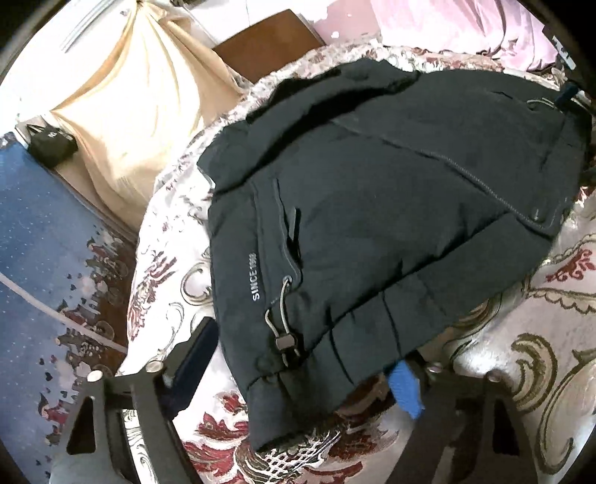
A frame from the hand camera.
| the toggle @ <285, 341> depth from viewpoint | 12 cm |
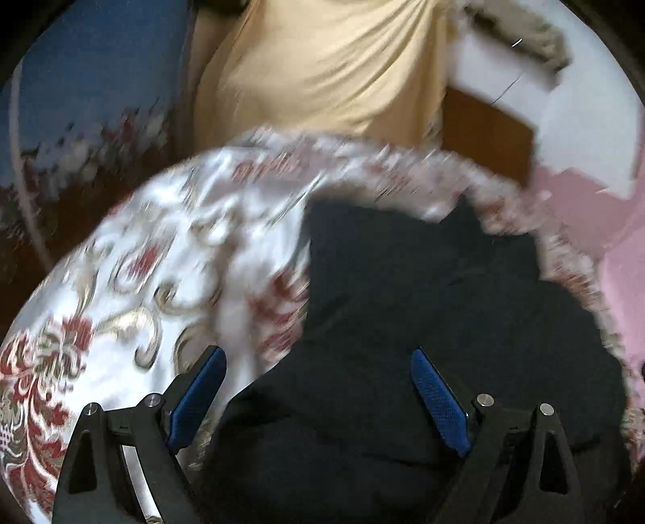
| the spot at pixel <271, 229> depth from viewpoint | 28 cm |
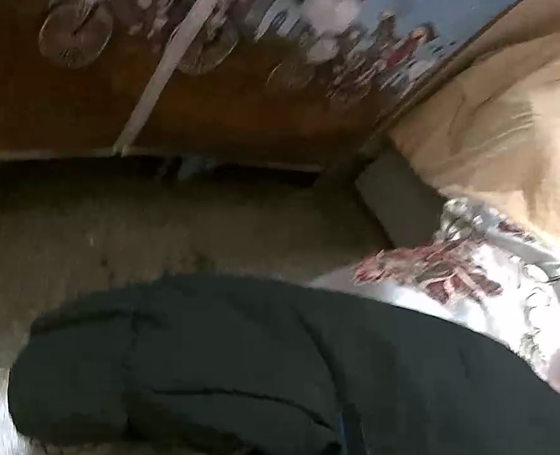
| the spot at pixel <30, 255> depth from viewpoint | 55 cm |
